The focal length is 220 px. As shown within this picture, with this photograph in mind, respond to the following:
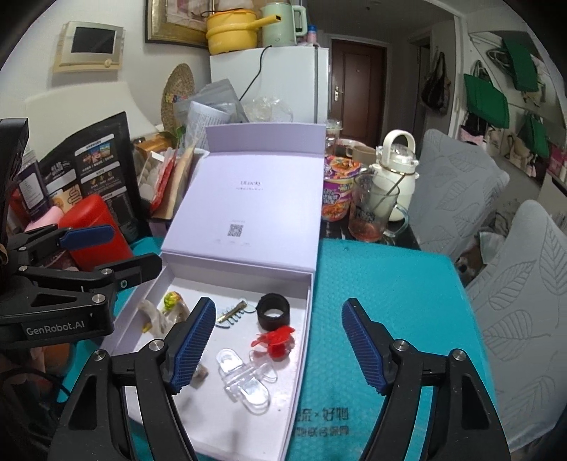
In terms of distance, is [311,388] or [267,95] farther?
[267,95]

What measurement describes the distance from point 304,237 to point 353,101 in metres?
3.701

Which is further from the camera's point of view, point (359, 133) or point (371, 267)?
point (359, 133)

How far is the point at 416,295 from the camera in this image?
0.889 ft

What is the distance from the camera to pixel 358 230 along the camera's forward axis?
1.264 ft

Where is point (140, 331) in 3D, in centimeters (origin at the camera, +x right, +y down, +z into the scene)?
(-18.9, 12.1, 23.5)

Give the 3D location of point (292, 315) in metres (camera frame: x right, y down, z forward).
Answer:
(0.017, 0.094, 0.269)

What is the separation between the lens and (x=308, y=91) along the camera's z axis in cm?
73.2

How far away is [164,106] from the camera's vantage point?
17.02 inches

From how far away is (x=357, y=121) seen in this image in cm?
310.8

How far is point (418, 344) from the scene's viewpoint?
0.217 metres

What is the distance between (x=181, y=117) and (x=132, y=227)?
0.339 m

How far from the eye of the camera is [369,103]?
286.4 centimetres

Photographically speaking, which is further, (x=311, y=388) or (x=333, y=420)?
(x=311, y=388)

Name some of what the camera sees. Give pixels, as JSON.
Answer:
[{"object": "box wall", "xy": [301, 354]}]

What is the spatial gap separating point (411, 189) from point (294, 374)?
1.324 ft

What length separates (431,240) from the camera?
21.44 inches

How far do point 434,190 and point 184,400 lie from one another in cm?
81.4
